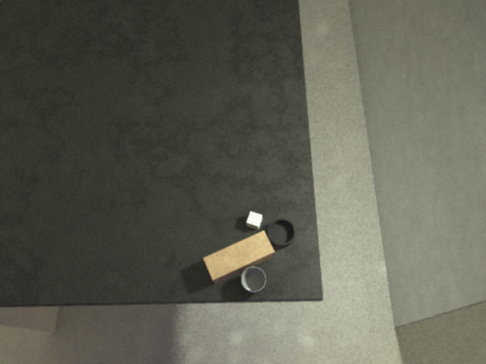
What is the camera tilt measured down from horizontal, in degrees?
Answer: About 67°.
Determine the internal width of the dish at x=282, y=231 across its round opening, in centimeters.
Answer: About 5.8 centimetres.
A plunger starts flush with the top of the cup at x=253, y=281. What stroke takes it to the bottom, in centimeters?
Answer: About 4.0 centimetres.
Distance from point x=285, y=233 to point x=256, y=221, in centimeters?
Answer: About 7.8 centimetres.
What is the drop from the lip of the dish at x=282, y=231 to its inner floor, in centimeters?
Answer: About 2.0 centimetres.
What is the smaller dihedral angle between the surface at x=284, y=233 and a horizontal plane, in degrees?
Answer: About 0°.
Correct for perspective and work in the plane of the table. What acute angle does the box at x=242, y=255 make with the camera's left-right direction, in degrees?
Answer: About 25°.
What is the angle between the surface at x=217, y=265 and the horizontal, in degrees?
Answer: About 0°.
